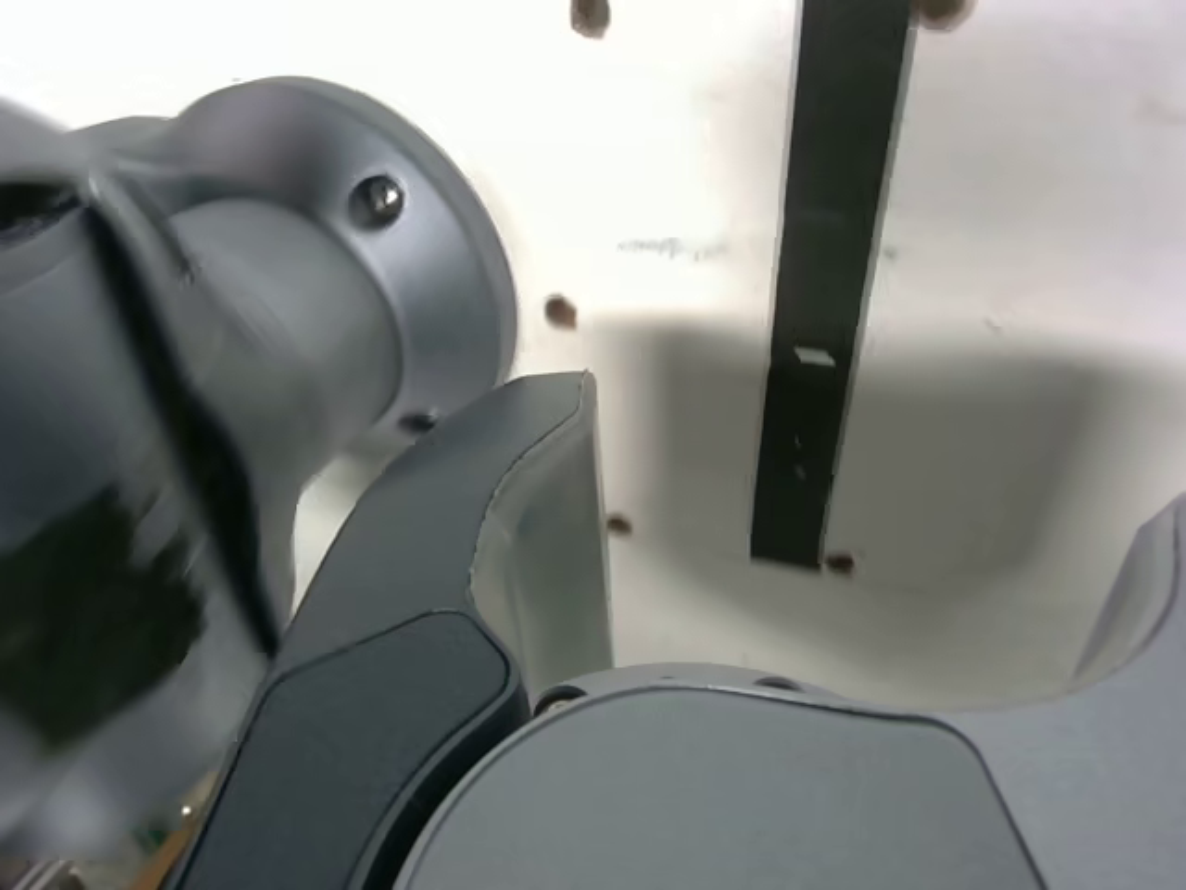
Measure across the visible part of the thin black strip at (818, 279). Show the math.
Actual span ≈ 1.9 cm
Edge pixels: (778, 275), (868, 285)
Apparent span = √((868 − 778)² + (285 − 275)²) = 91 px
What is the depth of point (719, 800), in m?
0.052
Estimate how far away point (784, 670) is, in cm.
23.4
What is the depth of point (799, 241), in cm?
15.4
